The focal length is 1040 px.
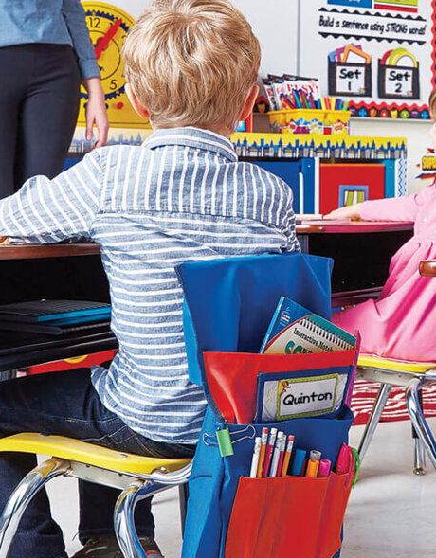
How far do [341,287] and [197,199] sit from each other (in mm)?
1190

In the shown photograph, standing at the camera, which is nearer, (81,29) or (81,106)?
(81,29)

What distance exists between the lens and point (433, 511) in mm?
2219

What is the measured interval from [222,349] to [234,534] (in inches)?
8.6

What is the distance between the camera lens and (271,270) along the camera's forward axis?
47.7 inches

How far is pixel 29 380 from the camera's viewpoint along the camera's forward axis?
1.45 metres

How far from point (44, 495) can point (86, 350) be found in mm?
218

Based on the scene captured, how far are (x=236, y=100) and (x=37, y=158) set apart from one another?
52.3 inches

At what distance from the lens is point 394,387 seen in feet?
11.7

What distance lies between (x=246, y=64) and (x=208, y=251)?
0.25 m

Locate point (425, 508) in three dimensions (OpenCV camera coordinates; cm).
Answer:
(44, 49, 224)

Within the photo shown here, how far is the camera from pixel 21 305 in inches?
60.0

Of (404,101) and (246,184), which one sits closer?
(246,184)

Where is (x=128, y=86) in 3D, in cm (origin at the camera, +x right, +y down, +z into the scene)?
(-12, -26, 138)

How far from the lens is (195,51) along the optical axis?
4.21 feet

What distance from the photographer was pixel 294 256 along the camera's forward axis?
125cm

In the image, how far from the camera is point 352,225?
1951mm

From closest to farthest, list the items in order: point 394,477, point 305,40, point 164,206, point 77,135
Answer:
point 164,206 < point 394,477 < point 77,135 < point 305,40

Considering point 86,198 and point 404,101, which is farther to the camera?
point 404,101

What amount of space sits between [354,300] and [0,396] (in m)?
1.08

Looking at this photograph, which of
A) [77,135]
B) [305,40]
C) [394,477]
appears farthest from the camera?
[305,40]

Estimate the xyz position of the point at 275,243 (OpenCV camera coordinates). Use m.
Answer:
(0.07, -0.05, 1.33)

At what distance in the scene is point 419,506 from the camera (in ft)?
7.40
